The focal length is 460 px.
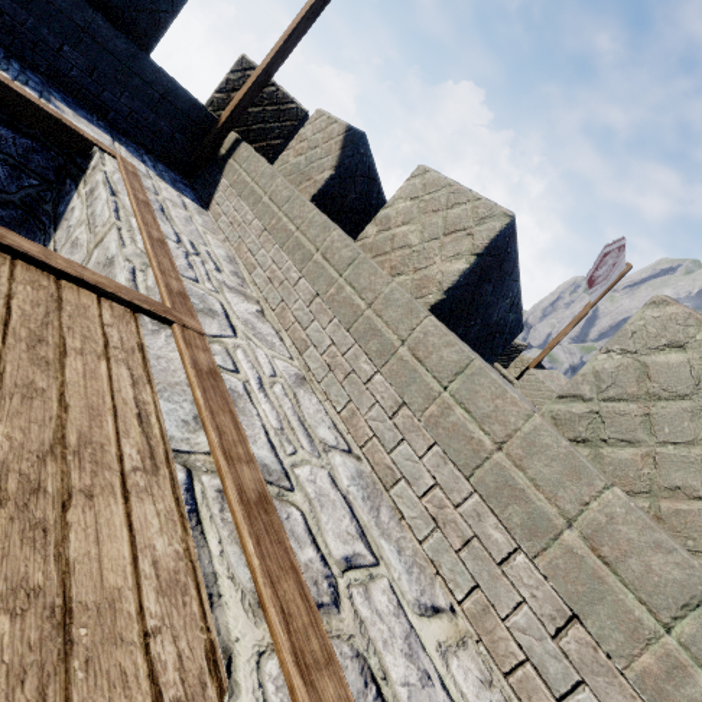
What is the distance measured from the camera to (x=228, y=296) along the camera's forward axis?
13.1ft

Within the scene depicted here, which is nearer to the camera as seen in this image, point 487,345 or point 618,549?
point 618,549

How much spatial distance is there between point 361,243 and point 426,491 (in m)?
2.56

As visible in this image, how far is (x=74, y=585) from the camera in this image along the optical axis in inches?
47.2

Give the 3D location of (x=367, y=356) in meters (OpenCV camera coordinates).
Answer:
(0.13, 0.03, 3.46)

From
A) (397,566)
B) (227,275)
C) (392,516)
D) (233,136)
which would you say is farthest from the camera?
(233,136)

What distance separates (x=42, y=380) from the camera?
1695 mm

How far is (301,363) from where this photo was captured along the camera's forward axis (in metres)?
3.90

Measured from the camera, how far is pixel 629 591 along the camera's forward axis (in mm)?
1937

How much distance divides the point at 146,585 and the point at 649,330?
2662mm

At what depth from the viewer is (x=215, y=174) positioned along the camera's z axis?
668cm

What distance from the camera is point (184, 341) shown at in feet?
8.60

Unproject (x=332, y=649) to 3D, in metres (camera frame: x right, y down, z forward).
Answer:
(-0.06, 0.99, 1.55)

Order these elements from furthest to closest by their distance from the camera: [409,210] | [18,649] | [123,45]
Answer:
[123,45]
[409,210]
[18,649]

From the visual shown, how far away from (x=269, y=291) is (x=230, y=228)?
1.55 m

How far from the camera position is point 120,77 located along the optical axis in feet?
20.1

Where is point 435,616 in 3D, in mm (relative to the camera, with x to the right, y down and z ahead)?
(410, 1268, 2204)

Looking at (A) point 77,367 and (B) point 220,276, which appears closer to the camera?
(A) point 77,367

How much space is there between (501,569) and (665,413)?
117cm

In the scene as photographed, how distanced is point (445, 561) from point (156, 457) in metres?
1.63

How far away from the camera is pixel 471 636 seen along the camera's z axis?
7.48 ft

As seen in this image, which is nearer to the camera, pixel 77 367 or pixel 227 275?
pixel 77 367

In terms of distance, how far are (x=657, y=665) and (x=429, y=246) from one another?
302 centimetres
